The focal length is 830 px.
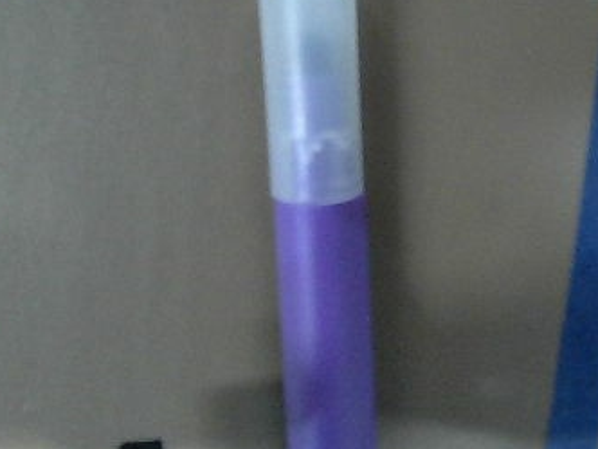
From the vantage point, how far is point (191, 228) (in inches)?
5.83

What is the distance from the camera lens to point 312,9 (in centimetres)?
13.2

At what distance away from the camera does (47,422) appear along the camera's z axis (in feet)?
0.52

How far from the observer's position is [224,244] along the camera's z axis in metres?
0.15

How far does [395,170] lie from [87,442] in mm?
75

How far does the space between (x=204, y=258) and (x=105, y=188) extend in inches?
0.83

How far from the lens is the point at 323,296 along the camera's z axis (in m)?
0.14

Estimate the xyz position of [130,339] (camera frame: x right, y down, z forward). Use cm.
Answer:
(-3.0, 2.0, 15.4)

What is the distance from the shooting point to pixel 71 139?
0.477ft

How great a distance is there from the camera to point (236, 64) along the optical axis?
14.1 centimetres

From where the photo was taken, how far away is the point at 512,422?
0.504 ft

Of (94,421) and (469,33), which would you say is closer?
(469,33)

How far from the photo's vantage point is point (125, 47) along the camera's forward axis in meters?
0.14

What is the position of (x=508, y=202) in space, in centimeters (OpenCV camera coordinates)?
(3.7, -0.4, 14.4)

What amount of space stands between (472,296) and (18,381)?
0.08 m

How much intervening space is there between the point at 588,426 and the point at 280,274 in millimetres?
63

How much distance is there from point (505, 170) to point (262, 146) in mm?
42

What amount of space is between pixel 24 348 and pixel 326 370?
5.5cm

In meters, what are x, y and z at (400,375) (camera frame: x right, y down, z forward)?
(0.019, 0.027, 0.153)
